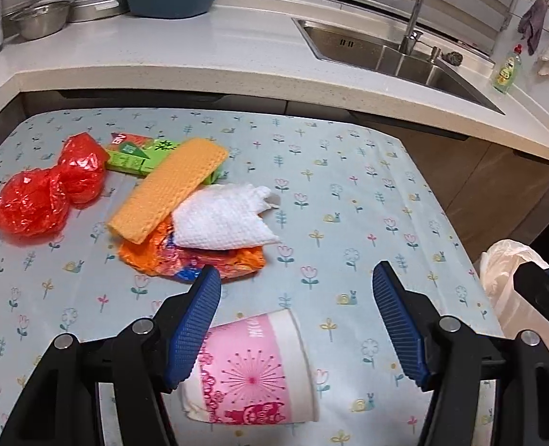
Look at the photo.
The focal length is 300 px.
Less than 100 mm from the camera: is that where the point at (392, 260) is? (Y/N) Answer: N
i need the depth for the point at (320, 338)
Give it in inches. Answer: 9.0 in, roughly.
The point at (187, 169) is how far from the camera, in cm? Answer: 27.0 cm.
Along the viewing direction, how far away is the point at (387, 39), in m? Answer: It's 0.846 m away.
